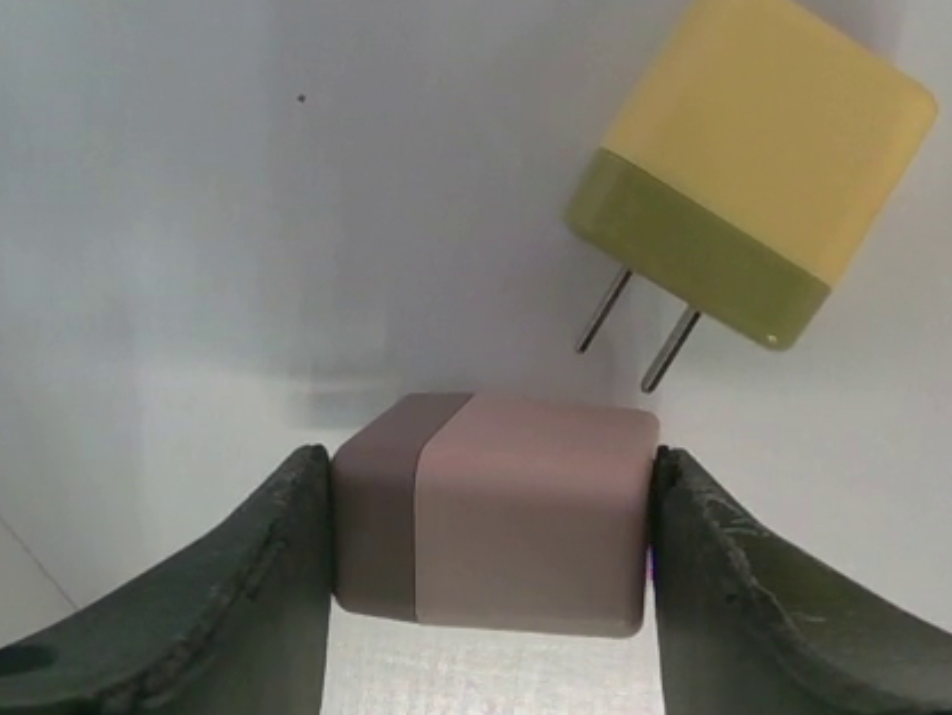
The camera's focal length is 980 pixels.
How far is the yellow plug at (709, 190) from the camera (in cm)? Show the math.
True size ≈ 4.0 cm
Edge pixels: (609, 128), (842, 273)
Size in the image = √((842 - 609)² + (273 - 128)²) = 274 px
Distance = focal length × true size / size in the image = 980 × 4.0 / 274 = 14.3 cm
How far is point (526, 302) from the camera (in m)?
0.173
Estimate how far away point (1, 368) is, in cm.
17.7
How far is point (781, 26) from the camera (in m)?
0.139
